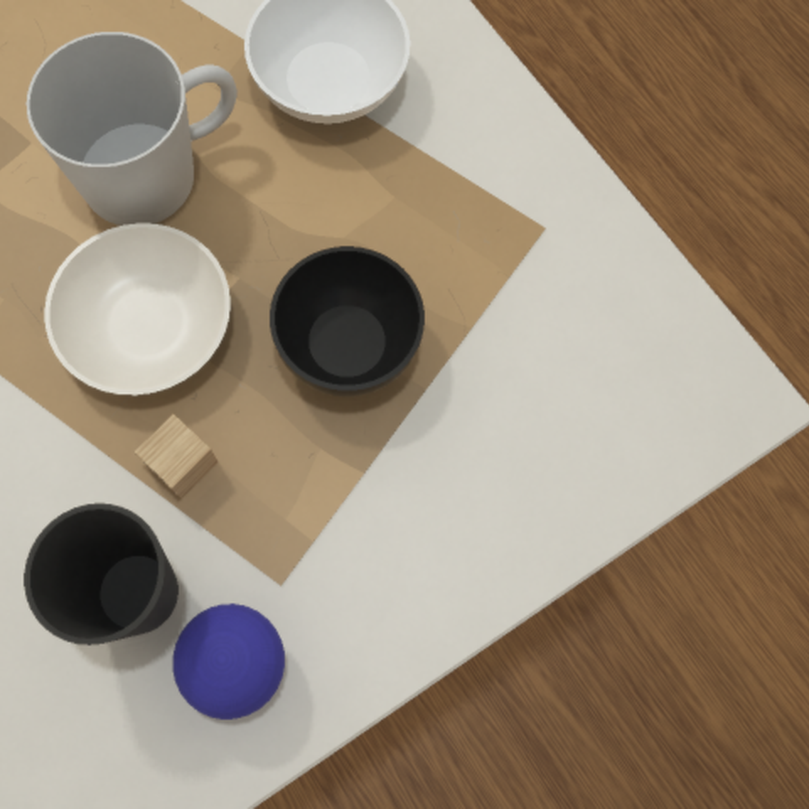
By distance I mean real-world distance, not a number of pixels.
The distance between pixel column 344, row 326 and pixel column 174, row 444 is 13.3 cm.
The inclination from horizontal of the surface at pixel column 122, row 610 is 0°.
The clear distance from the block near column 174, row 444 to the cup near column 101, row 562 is 3.2 cm.
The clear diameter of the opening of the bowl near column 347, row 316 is 8.5 cm.
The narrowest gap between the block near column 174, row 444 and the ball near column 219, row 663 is 7.1 cm.
